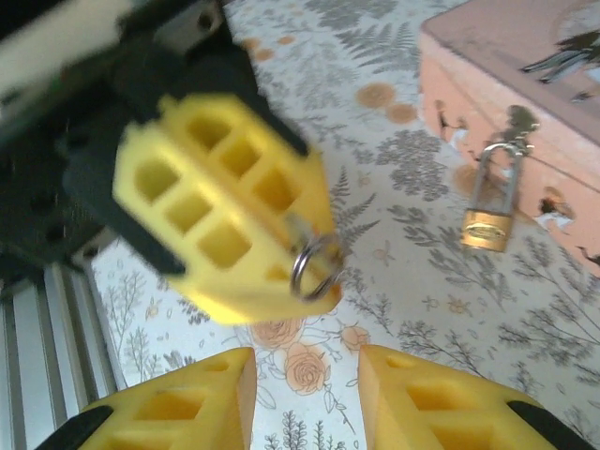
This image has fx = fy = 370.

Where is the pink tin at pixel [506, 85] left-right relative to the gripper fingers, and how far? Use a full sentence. Lining my fingers up with the pink tin at pixel [506, 85] takes a sideways move of 0.129m to the right.
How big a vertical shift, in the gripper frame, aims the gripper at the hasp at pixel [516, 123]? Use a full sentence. The up/down move of the end effector in its own frame that lines it up with the hasp at pixel [516, 123] is 0.033m up.
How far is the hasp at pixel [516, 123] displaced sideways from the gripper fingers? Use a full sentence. The left/right displacement of the hasp at pixel [516, 123] relative to the tool tip is 0.134m to the right.
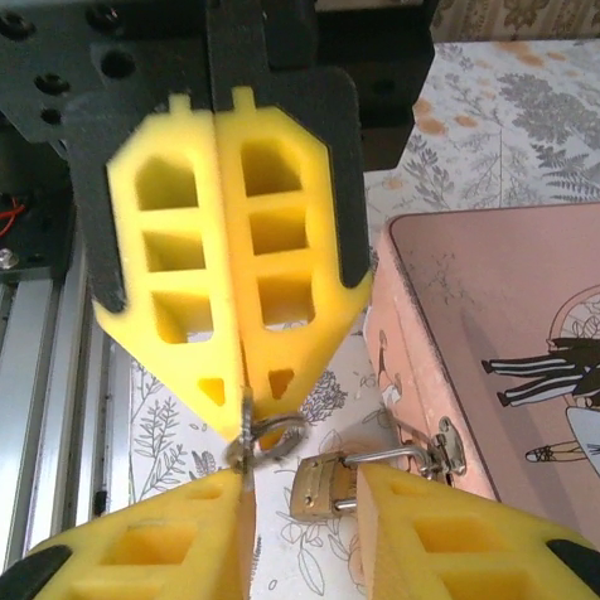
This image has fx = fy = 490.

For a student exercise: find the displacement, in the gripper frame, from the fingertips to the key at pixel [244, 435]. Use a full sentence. From the current fingertip position, the key at pixel [244, 435] is reached by moving 0.012m to the left, 0.012m up and 0.001m forward.
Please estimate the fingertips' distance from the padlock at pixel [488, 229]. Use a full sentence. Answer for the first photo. The Euclidean distance from the gripper fingertips to the padlock at pixel [488, 229] is 0.200m.
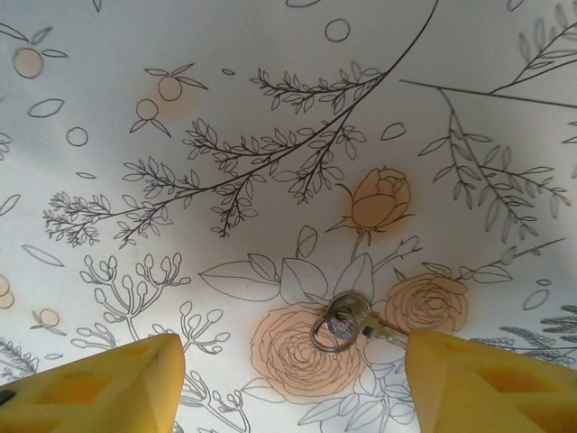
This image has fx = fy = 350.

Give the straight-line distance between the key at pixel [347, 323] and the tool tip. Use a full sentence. Right now, the key at pixel [347, 323] is 0.028m from the gripper tips.
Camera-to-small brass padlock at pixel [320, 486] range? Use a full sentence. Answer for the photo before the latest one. The z-distance from the camera to the small brass padlock at pixel [320, 486] is 0.227m.
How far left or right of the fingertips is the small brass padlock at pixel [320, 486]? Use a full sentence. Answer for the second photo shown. Compared with the fingertips, the small brass padlock at pixel [320, 486] sits off to the side by 0.009m to the right.
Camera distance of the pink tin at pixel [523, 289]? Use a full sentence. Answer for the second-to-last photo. As far as I can tell, the pink tin at pixel [523, 289] is 0.225m from the camera.
